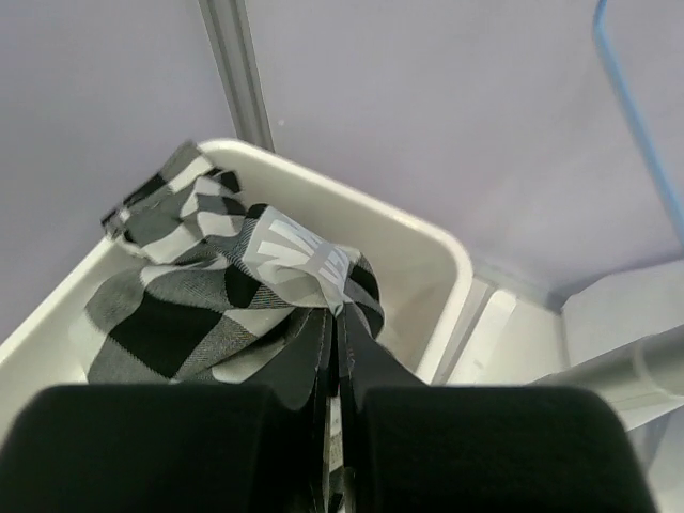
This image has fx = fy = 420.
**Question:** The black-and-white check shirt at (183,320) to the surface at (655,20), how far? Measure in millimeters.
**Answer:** Roughly 317mm.

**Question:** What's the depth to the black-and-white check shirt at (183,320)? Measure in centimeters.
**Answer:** I'd say 20cm.

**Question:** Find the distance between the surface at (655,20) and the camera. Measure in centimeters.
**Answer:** Depth: 25cm.

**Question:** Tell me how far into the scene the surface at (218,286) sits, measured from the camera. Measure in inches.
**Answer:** About 8in from the camera.

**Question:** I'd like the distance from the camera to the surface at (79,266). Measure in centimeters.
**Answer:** Its depth is about 33cm.

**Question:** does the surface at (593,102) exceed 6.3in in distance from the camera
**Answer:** yes

